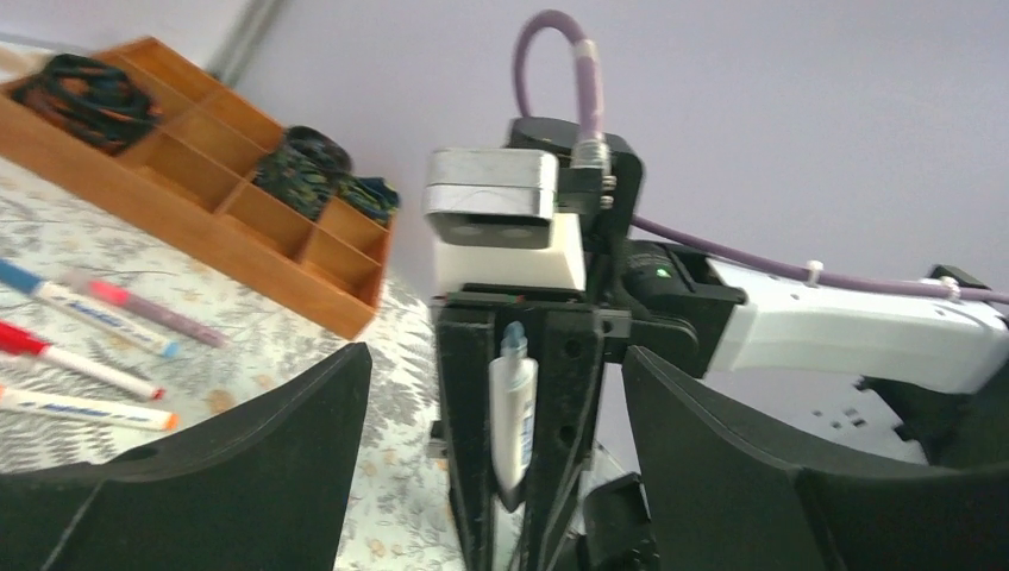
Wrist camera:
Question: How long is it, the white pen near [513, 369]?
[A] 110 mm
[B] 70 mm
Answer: [B]

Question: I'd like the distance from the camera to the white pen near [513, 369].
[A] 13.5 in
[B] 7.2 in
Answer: [B]

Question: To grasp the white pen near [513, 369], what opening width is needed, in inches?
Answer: 0.6 in.

